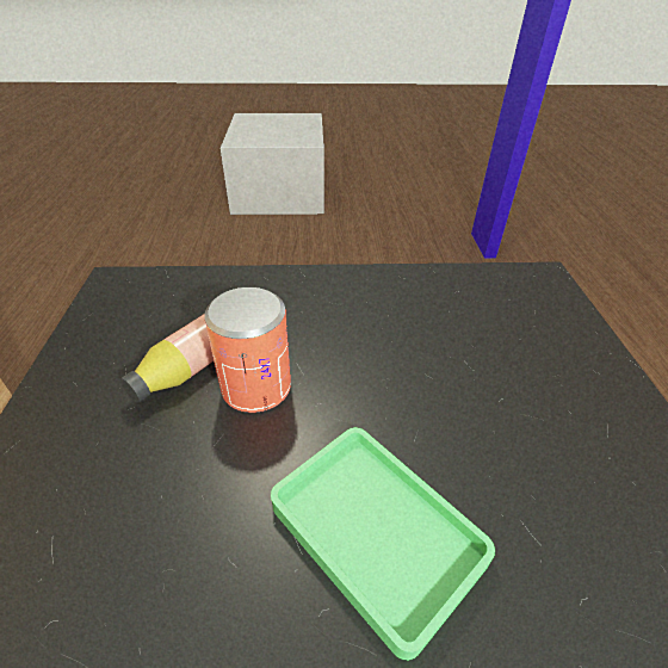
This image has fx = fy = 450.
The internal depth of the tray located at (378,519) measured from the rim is 0.5 inches.
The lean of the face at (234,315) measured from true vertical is 90 deg.
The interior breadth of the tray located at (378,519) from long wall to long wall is 3.8 inches.
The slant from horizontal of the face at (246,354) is 90 deg.
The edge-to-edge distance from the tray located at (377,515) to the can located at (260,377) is 3.1 inches.
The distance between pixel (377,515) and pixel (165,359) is 10.1 inches.
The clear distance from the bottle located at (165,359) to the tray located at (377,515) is 6.3 inches.
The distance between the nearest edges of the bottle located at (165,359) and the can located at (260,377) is 0.7 inches.
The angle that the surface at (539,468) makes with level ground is 0 deg.
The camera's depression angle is 42 deg.
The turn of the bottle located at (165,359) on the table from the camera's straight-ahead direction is 37 deg.
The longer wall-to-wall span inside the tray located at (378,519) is 5.8 inches.
